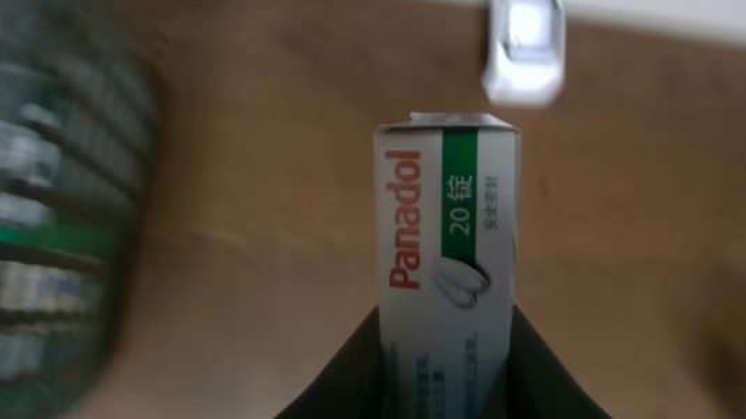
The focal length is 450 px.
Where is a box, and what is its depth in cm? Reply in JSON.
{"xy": [449, 155], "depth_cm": 6.9}
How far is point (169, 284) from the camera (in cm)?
45.3
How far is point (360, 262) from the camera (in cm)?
49.8
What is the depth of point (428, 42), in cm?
60.1
